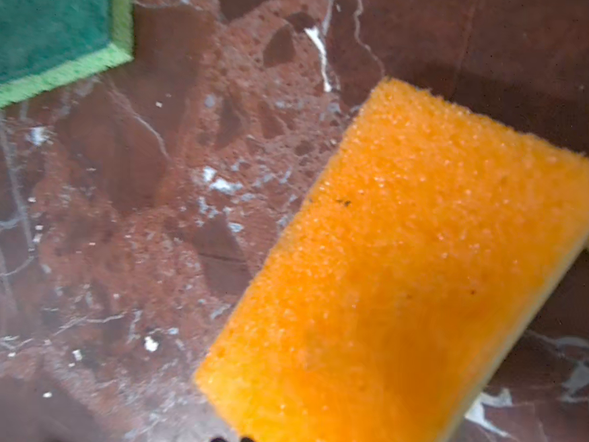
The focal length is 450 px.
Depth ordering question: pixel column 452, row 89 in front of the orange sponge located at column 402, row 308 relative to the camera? no
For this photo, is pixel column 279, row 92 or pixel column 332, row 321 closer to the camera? pixel column 332, row 321
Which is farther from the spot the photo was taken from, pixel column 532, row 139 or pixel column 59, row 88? pixel column 59, row 88
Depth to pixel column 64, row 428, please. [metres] 0.203
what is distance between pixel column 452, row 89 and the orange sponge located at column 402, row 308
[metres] 0.077
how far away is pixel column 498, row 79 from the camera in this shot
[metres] 0.162
